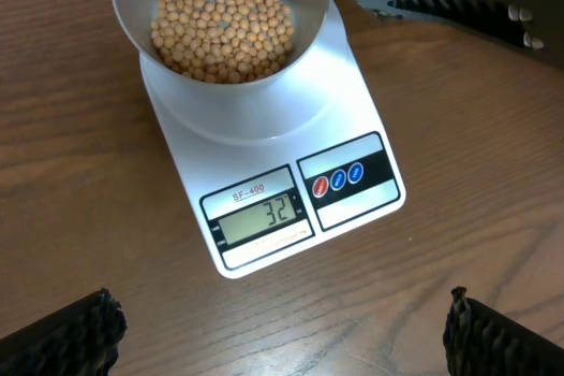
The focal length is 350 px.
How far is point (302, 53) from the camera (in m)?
0.202
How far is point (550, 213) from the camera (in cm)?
30.1
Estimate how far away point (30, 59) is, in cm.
25.3
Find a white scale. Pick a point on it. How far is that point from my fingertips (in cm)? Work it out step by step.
Where the fingertips would meet: pixel (284, 317), depth ≈ 9.5 cm
White scale: pixel (292, 181), depth ≈ 25.0 cm
Forward = object depth - fingertip depth = 25.0 - 9.5 = 15.5 cm
Right of the fingertips ≈ 0.4 cm
Down from the fingertips ≈ -4.3 cm
Total distance = √(forward² + right² + down²) = √(15.5² + 0.4² + (-4.3)²) = 16.1 cm
